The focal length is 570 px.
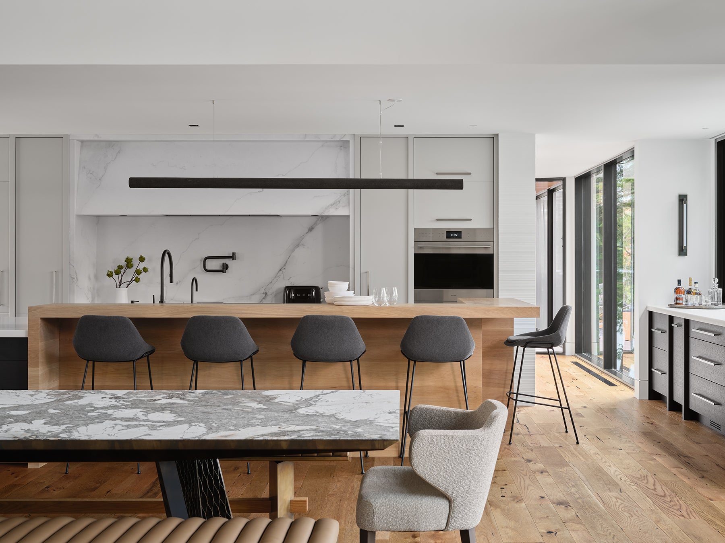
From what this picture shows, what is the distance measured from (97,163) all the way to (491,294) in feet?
13.0

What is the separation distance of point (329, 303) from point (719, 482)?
2548 mm

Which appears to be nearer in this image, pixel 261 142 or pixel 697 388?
pixel 697 388

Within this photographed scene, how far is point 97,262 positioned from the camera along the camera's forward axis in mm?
5953

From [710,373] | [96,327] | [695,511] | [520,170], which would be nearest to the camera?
[695,511]

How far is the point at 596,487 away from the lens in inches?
127

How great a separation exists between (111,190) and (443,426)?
14.6 feet

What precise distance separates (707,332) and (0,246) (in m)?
6.15

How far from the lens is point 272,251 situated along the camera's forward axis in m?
6.00

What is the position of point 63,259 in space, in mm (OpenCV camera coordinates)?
(-2824, -112, 5402)

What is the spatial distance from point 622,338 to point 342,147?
370cm

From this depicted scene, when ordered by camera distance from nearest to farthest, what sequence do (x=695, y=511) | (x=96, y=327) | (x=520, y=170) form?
(x=695, y=511) → (x=96, y=327) → (x=520, y=170)

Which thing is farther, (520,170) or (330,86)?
(520,170)

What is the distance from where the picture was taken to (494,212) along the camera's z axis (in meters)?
5.35

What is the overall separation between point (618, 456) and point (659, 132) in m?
2.96

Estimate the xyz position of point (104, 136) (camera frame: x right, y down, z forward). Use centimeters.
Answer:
(-241, -126, 535)

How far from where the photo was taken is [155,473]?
11.4 feet

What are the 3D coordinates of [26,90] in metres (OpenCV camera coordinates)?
(-2.32, -1.25, 3.95)

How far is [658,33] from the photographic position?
332 cm

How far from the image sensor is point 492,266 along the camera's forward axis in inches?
211

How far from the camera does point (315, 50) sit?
138 inches

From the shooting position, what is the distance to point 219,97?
4.11 metres

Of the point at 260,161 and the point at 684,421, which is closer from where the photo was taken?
the point at 684,421
